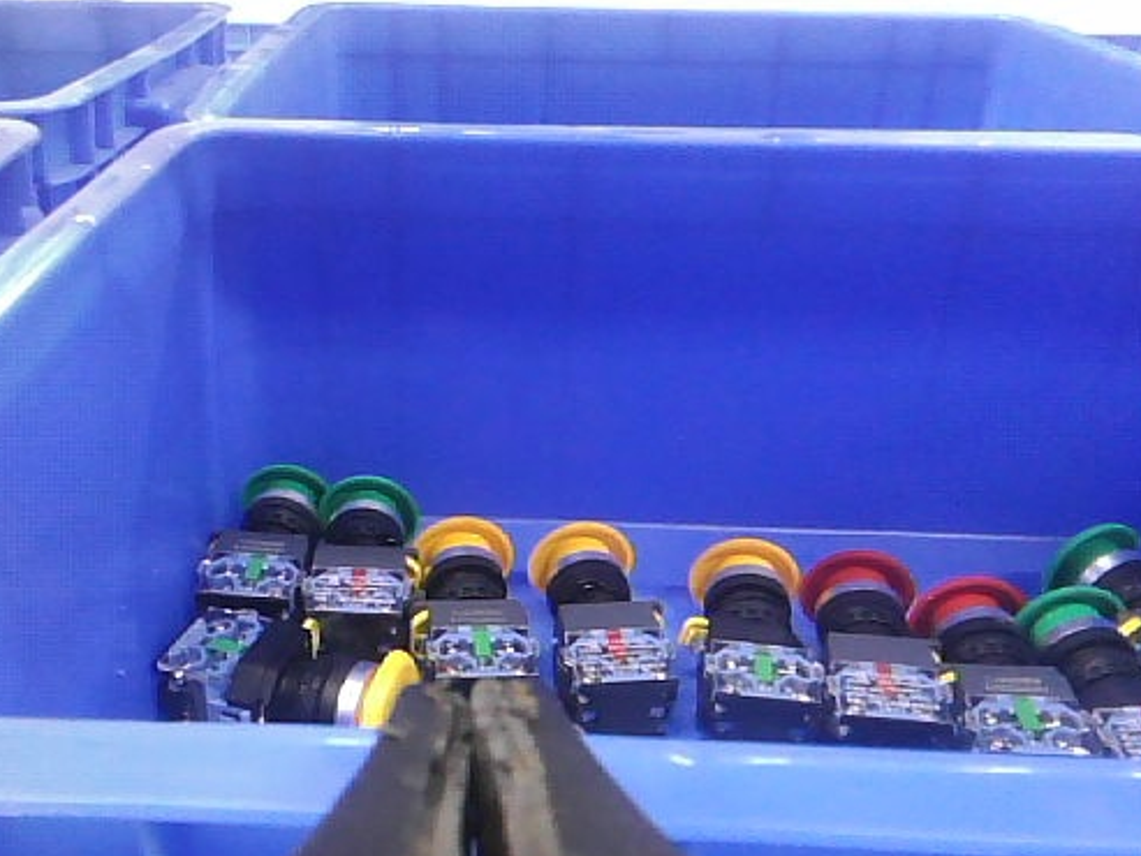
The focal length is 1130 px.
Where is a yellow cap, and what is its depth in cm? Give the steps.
Position in the image: (582, 537)
Edges: (532, 561), (629, 540)
Apparent size = sqrt((629 - 532)^2 + (561 - 540)^2) = 99 px
Real size ≈ 3.6 cm
Depth = focal length * real size / apparent size = 1130 * 3.6 / 99 = 41.1 cm
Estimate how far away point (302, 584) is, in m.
0.387
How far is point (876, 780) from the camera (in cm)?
13.5
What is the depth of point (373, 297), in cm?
43.1
